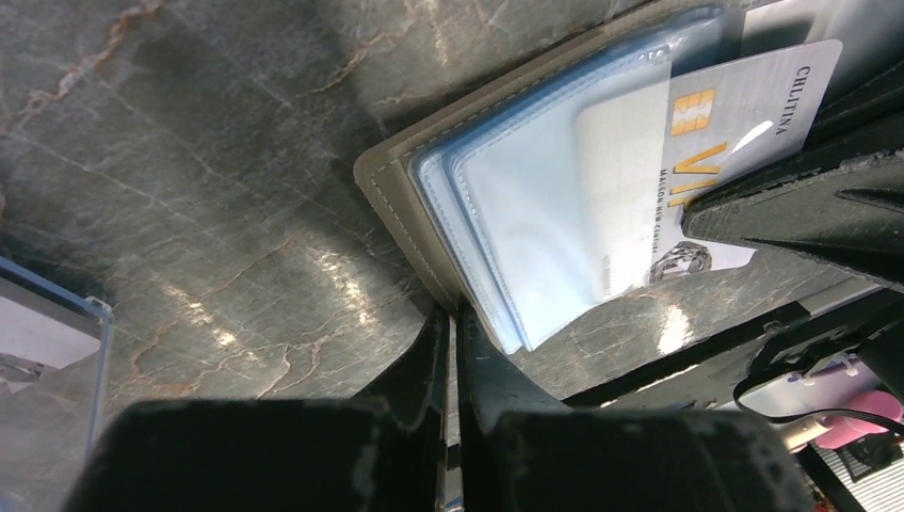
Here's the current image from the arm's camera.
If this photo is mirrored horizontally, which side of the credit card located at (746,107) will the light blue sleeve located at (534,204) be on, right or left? right
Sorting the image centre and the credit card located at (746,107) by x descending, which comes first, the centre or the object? the object
